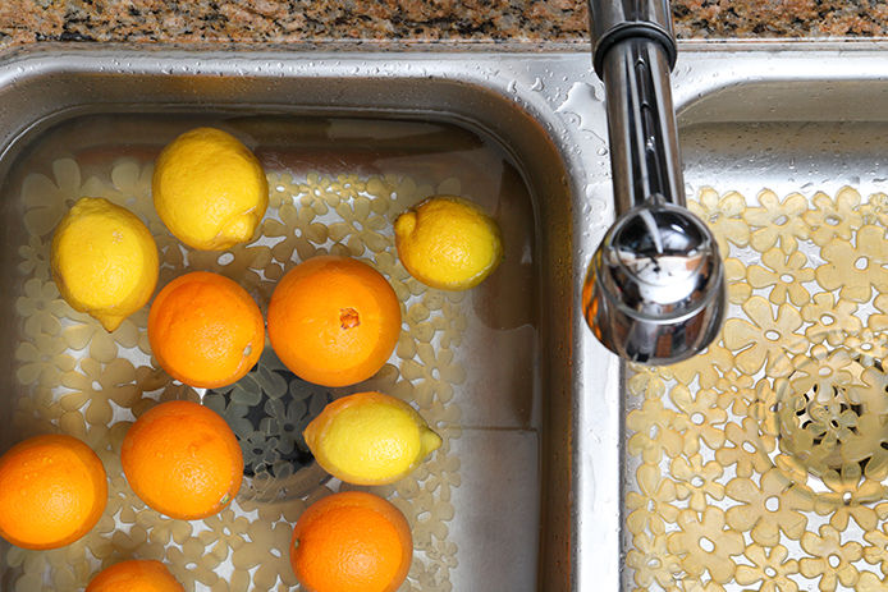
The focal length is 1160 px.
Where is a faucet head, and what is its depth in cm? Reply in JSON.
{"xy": [655, 285], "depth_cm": 49.6}
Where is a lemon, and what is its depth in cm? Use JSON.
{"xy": [370, 439], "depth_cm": 69.1}
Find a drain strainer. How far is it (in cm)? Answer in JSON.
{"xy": [273, 426], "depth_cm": 75.6}
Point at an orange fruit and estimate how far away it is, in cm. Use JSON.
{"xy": [334, 320], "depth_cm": 67.3}
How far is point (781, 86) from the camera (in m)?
0.688
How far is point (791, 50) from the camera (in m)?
0.677
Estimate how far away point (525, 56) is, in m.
0.686
